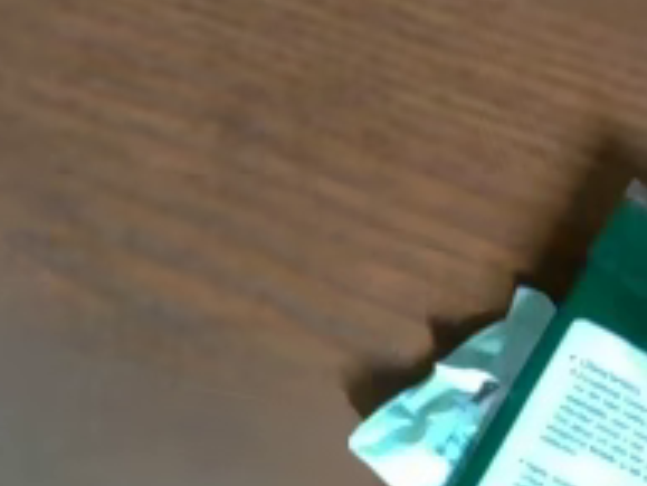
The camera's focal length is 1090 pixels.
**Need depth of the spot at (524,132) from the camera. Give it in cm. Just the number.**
40.1

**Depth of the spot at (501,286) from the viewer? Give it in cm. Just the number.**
40.2

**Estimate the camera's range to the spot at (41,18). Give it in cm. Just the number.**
35.7

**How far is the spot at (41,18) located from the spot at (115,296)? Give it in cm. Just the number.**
9.6

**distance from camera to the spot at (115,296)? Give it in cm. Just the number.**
36.8

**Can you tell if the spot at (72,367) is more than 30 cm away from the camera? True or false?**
true

